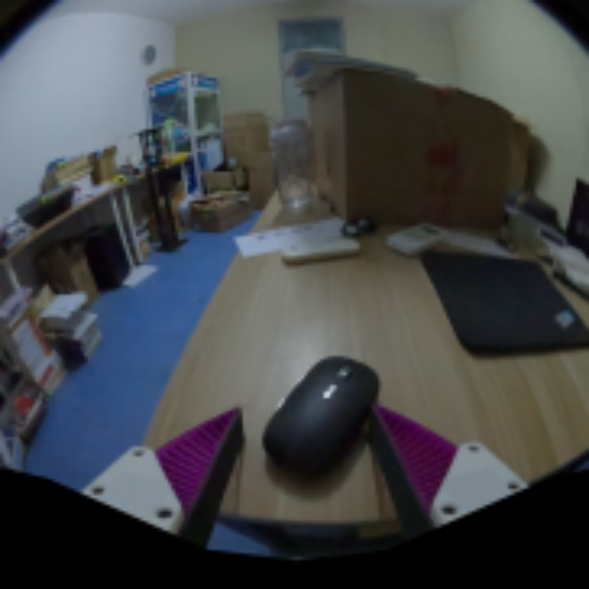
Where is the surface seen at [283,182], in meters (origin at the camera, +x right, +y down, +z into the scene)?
(-0.025, -0.243, 0.584)

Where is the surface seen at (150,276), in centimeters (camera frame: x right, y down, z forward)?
(-109.4, -14.2, 195.8)

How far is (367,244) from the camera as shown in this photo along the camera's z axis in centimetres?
45.4

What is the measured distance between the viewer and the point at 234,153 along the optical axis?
300.1cm

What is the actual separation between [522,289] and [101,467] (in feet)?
4.285

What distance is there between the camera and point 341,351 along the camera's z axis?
0.255 meters

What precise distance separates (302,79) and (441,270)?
0.481 m

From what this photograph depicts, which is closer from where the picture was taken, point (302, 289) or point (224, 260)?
point (302, 289)

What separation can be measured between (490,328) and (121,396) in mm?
1314

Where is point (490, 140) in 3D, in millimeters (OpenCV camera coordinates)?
(407, -327, 414)

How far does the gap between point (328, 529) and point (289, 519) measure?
3.0 cm

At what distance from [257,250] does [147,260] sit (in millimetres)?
2153

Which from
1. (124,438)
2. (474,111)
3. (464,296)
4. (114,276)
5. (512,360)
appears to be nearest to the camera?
(512,360)

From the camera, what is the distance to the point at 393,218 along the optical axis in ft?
1.720

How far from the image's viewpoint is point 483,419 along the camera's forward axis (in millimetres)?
173

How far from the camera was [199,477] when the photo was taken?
9.1cm

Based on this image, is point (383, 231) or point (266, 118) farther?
point (266, 118)

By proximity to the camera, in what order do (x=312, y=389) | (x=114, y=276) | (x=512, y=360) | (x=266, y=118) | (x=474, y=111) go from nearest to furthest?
(x=312, y=389) → (x=512, y=360) → (x=474, y=111) → (x=114, y=276) → (x=266, y=118)

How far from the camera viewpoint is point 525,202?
1.293 metres

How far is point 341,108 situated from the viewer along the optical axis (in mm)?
422

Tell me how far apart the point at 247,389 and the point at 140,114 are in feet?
11.750

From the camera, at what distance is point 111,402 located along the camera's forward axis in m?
0.984

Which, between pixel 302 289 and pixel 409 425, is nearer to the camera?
pixel 409 425
